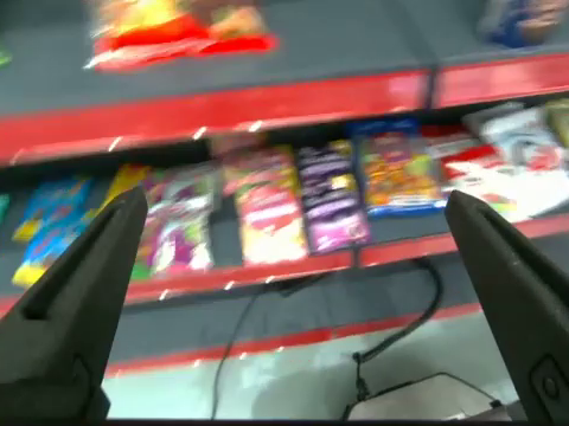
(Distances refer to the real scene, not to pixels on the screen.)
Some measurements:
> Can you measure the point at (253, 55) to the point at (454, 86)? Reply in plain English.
Taking depth into account, the point at (253, 55) and the point at (454, 86) are 0.215 metres apart.
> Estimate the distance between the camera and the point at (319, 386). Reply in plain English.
The distance between the camera and the point at (319, 386) comes out to 1.095 metres.
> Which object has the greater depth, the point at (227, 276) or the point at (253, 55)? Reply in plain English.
Ranking the point at (227, 276) and the point at (253, 55) by depth, the farther comes out as the point at (227, 276).
